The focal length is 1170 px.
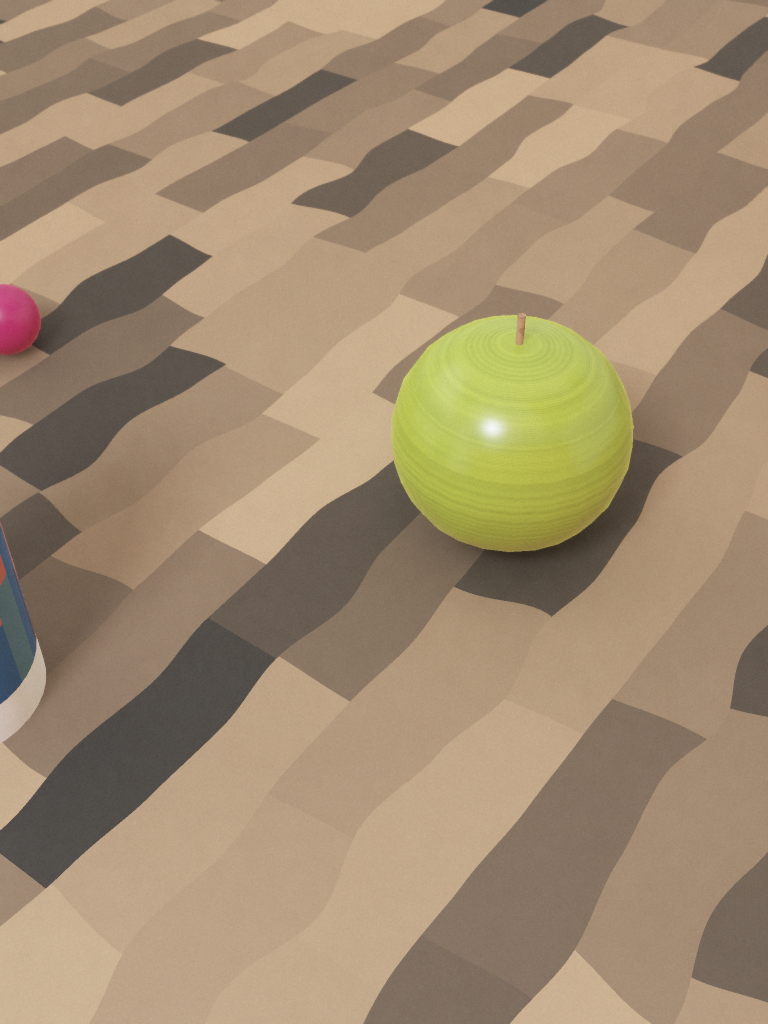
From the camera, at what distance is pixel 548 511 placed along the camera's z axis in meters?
0.36

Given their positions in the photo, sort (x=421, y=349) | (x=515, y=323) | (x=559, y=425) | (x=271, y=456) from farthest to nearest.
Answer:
1. (x=421, y=349)
2. (x=271, y=456)
3. (x=515, y=323)
4. (x=559, y=425)

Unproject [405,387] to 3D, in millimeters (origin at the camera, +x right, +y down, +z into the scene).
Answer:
(7, -40, 378)

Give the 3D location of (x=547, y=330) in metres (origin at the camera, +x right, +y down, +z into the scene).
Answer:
(0.052, -0.058, 0.371)

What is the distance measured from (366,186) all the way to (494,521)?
0.28m

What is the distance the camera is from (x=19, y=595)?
0.34 m

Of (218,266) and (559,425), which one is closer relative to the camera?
(559,425)

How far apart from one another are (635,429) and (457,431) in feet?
0.39

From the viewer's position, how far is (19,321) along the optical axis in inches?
18.38

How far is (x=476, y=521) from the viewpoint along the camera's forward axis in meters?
0.36

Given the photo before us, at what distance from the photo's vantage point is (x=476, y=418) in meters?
0.35

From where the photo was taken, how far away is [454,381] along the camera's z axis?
0.36 m

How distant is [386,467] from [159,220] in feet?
0.69

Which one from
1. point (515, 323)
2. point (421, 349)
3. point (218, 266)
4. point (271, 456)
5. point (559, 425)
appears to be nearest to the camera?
point (559, 425)

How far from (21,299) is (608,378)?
0.24 meters

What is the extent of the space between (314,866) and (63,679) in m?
0.10

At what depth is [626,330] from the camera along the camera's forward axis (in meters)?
0.50

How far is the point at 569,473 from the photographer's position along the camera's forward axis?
0.35 meters

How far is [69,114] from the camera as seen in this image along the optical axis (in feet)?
2.12

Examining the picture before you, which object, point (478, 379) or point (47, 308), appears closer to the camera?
point (478, 379)

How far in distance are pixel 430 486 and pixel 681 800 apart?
0.12 m

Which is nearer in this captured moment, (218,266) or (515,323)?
(515,323)

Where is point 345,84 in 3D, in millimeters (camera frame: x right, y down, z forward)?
(-22, -247, 675)
